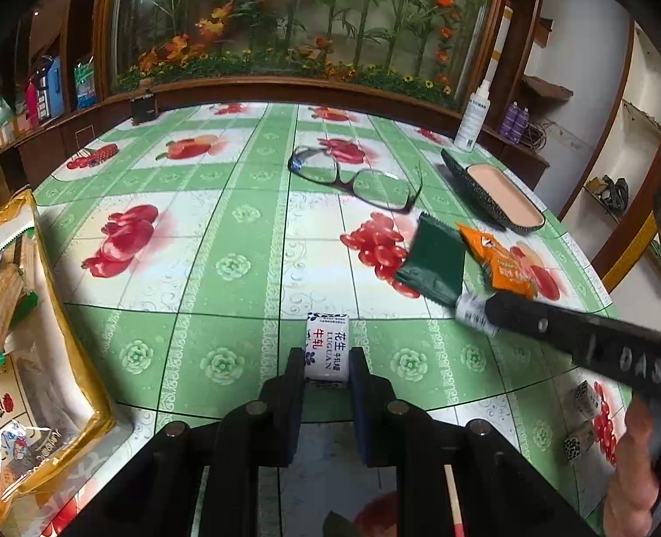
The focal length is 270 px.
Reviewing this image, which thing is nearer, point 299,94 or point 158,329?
point 158,329

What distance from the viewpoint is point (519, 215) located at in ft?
0.97

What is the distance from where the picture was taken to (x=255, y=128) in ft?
1.19

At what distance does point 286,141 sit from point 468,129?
39.8 centimetres

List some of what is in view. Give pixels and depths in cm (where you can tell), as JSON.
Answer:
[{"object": "white candy", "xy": [326, 351], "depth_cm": 11.8}, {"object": "table", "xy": [223, 262], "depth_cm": 17.2}, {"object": "floral bamboo mural", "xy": [284, 28]}, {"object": "gold bag", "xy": [34, 340]}]

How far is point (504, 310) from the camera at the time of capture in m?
0.12

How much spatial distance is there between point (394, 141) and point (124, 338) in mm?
452

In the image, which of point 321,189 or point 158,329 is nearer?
point 158,329

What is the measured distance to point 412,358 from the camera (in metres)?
0.14

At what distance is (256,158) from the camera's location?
28.8 cm

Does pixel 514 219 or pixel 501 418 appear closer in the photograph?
pixel 501 418

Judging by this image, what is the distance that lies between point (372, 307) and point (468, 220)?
7.41 inches

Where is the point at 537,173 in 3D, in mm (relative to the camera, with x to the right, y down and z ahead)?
(1212, -583, 1176)

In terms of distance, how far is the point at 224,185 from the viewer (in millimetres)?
238

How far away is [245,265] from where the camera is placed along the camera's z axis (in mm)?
173

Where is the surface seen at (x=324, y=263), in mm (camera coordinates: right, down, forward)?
(-4, -3, 186)

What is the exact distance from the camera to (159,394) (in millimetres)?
105

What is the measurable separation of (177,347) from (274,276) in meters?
0.07
